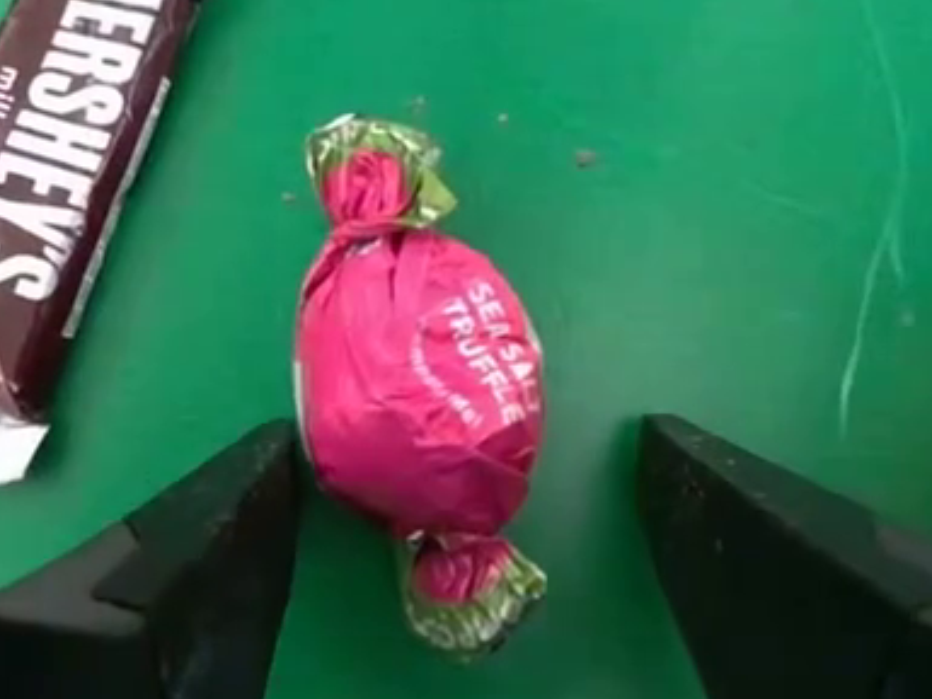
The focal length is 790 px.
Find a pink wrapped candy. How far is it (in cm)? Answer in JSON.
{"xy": [417, 412], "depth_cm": 8.4}
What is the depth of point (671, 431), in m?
0.099
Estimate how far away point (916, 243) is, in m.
0.111
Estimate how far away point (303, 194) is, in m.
0.115
